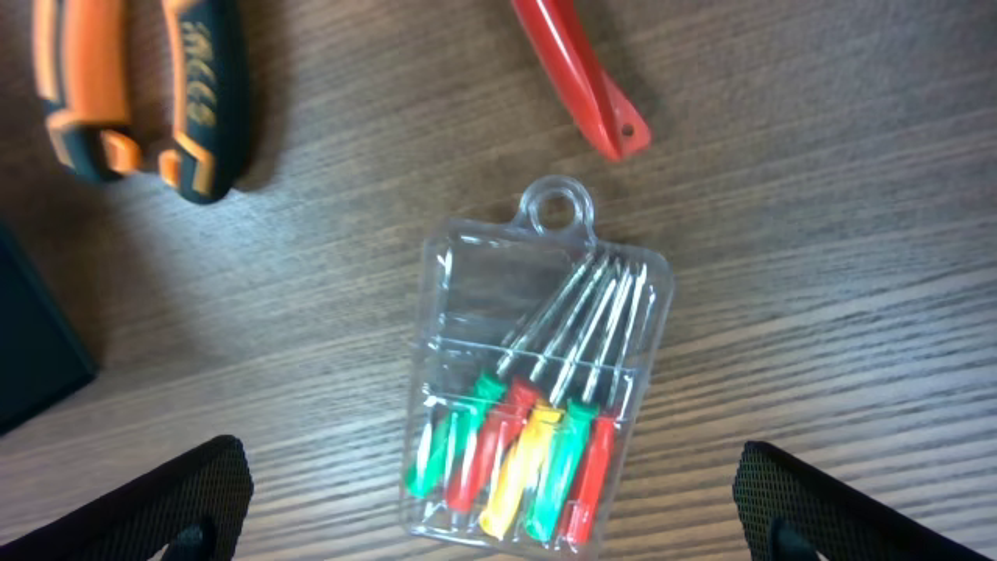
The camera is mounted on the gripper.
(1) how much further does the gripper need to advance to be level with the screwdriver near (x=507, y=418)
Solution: 5.8 cm ahead.
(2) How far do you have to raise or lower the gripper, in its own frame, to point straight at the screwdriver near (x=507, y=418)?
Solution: It's 3.7 cm down.
